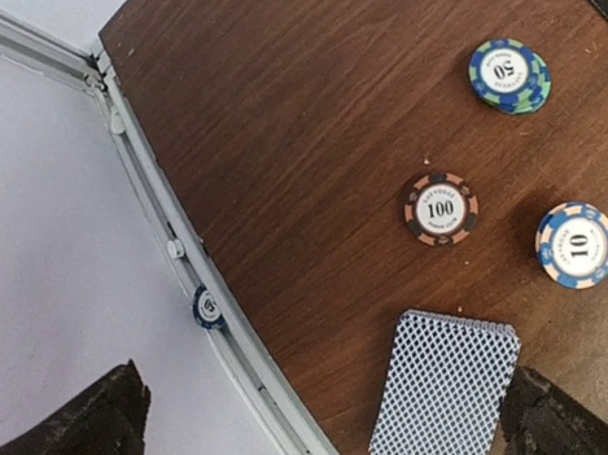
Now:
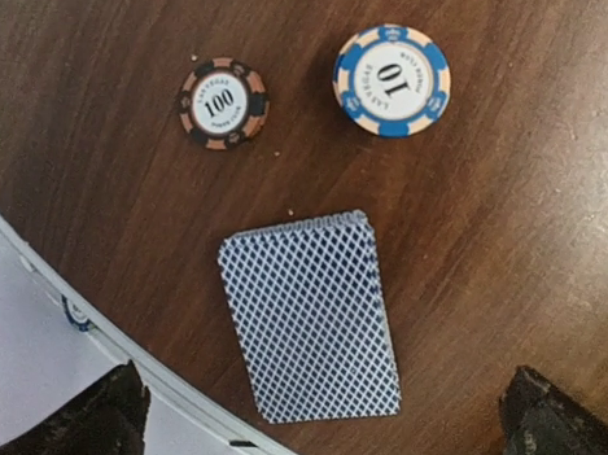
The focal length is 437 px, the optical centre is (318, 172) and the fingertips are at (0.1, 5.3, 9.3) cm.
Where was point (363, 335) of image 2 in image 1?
[481, 417]
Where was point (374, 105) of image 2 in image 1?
[560, 259]
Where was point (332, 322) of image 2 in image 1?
[463, 401]
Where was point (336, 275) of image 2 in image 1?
[482, 368]
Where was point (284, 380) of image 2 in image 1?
[403, 432]
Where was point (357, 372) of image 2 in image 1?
[462, 444]
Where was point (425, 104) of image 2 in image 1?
[594, 271]
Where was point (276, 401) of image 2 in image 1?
[388, 446]
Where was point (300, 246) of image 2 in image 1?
[464, 339]
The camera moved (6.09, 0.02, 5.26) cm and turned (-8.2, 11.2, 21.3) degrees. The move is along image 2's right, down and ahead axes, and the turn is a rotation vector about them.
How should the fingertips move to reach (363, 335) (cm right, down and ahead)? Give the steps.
Match in image 1: (481, 417)
Lens distortion: too large to triangulate
Estimated depth: about 16.5 cm
Right of the camera: about 1.8 cm
Down from the camera: about 6.5 cm
Offset = (right, down, depth) - fingertips = (1.8, 6.5, 16.5) - (0.1, 5.3, 9.3) = (1.7, 1.2, 7.2) cm
Between the fingers? no
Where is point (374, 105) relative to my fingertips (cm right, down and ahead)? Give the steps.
Match in image 1: (560, 259)
Lens distortion: too large to triangulate
Estimated depth: about 15.2 cm
Right of the camera = (x - centre x) * depth / focal length = (374 - 318) * 15.2 / 437 = 1.9 cm
Down from the camera = (y - centre y) * depth / focal length = (105 - 172) * 15.2 / 437 = -2.3 cm
Offset = (right, down, depth) - fingertips = (1.9, -2.3, 15.2) - (0.1, 5.3, 9.3) = (1.8, -7.6, 5.9) cm
Between the fingers? no
